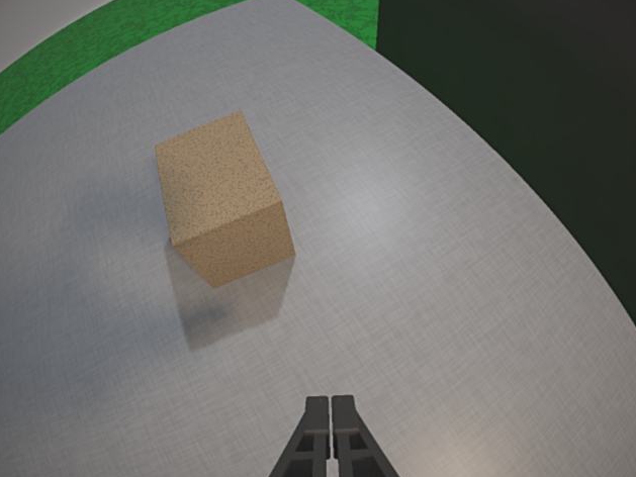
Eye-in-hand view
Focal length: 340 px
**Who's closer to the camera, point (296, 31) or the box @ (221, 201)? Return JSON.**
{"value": "box @ (221, 201)"}

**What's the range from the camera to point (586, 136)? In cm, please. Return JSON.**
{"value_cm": 39.1}

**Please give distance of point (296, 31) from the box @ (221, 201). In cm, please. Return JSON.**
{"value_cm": 35.8}

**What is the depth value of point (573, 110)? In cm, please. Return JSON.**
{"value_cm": 39.1}

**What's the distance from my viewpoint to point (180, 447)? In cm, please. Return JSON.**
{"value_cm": 19.6}

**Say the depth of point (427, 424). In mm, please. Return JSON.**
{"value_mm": 198}

